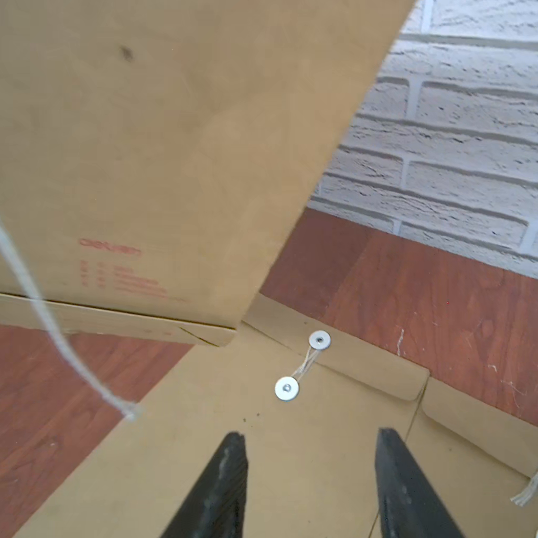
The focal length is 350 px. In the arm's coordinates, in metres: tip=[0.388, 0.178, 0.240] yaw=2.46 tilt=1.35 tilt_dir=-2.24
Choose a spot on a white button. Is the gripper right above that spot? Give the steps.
White button: pixel (288, 386)
Going straight down, the gripper lands: below the image
Gap right in the image ≈ -0.035 m
Gap up in the image ≈ 0.152 m
Image right, in the arm's axes = (cos(yaw), sin(yaw)) = (cos(2.46), sin(2.46)) = (-0.777, 0.630)
Image up, in the arm's axes = (-sin(yaw), cos(yaw)) = (-0.630, -0.777)
Move = gap right × image right + gap up × image up = -0.035 × (-0.777, 0.630) + 0.152 × (-0.630, -0.777) = (-0.069, -0.140) m
Target = tip + move = (0.388, 0.178) + (-0.069, -0.140) = (0.319, 0.038) m
Length of the move = √((-0.069)² + (-0.140)²) = 0.156 m
Lined up (within 0.02 m)? 0.156 ≥ 0.02, so no
